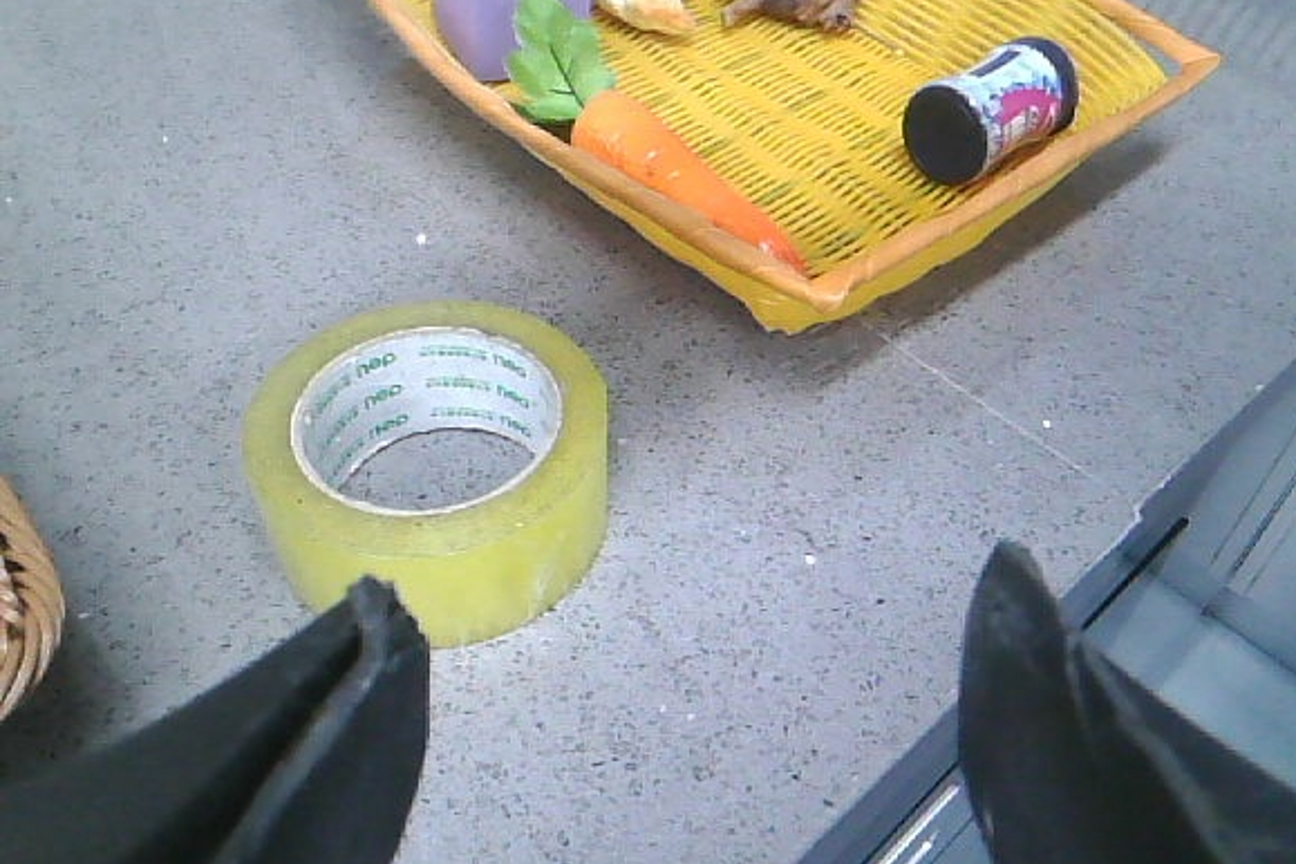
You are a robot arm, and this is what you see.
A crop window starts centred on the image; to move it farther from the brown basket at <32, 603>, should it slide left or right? right
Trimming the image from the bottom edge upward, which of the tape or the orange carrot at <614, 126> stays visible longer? the orange carrot
